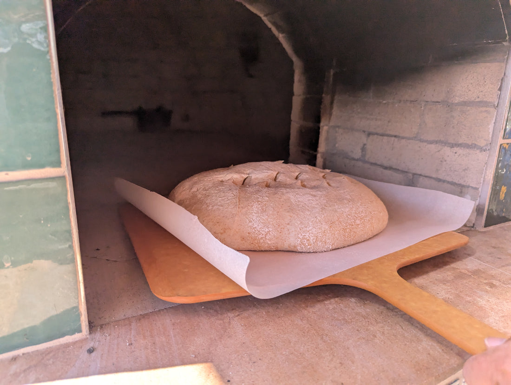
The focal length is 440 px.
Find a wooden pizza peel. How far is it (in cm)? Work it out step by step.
Pixel: (371, 277)
Edges: (134, 249), (506, 335)
Apparent size = √((506 − 134)² + (335 − 249)²) = 382 px
Real size ≈ 40.2 cm
Distance from the camera = focal length × real size / apparent size = 440 × 40.2 / 382 = 46.3 cm
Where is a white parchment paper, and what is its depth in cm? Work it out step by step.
Pixel: (306, 266)
Edges: (122, 196), (462, 225)
Apparent size = √((462 − 122)² + (225 − 196)²) = 341 px
Real size ≈ 40.7 cm
Distance from the camera = focal length × real size / apparent size = 440 × 40.7 / 341 = 52.5 cm
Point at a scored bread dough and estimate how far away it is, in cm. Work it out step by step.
Pixel: (282, 207)
Edges: (168, 196), (388, 216)
Apparent size = √((388 − 168)² + (216 − 196)²) = 221 px
Real size ≈ 27.6 cm
Distance from the camera = focal length × real size / apparent size = 440 × 27.6 / 221 = 55.0 cm
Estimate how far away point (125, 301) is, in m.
0.457
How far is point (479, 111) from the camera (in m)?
0.617
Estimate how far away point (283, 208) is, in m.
0.533
